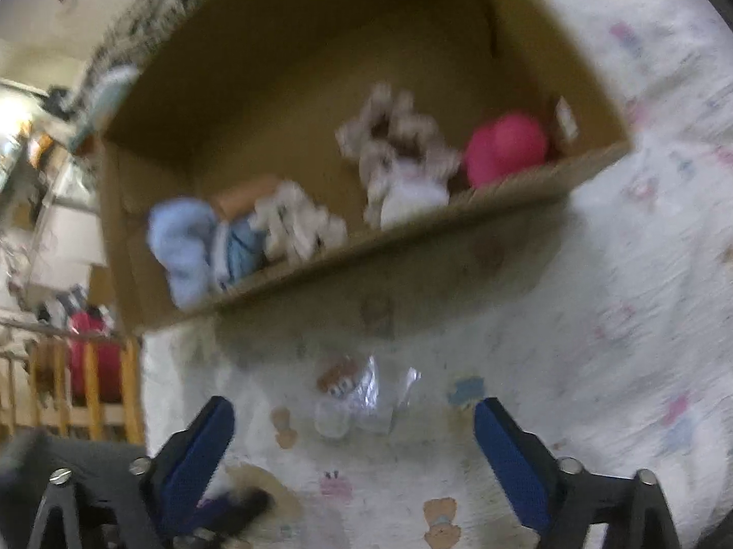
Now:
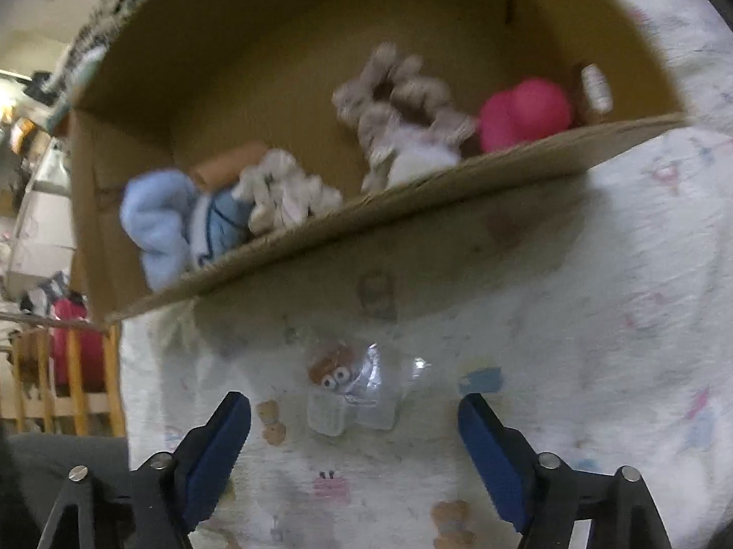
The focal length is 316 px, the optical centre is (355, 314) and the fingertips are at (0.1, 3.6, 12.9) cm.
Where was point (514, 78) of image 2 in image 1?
[497, 112]
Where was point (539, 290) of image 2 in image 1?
[519, 307]
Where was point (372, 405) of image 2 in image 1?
[371, 411]
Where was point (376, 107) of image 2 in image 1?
[374, 145]
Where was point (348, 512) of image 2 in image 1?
[350, 511]
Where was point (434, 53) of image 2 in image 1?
[426, 90]
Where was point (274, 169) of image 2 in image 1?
[286, 201]
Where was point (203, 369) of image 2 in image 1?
[222, 381]
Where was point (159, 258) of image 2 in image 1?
[185, 280]
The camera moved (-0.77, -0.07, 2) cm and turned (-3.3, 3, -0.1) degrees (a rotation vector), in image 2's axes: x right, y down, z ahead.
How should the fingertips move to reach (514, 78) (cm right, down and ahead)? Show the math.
In image 1: (497, 112)
Lens distortion: too large to triangulate
Depth: about 11.1 cm
Right of the camera: about 8.1 cm
Down from the camera: about -12.0 cm
From the fingertips = (right, down, depth) - fingertips = (8.1, -12.0, 11.1) - (0.1, 3.6, 12.9) = (8.0, -15.6, -1.8) cm
Between the fingers? no
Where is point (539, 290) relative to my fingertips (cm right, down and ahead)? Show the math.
In image 1: (519, 307)
Lens distortion: too large to triangulate
Depth: about 11.0 cm
Right of the camera: about 7.4 cm
Down from the camera: about -1.0 cm
From the fingertips = (right, down, depth) - fingertips = (7.4, -1.0, 11.0) - (0.1, 3.6, 12.9) = (7.3, -4.6, -1.9) cm
Between the fingers? no
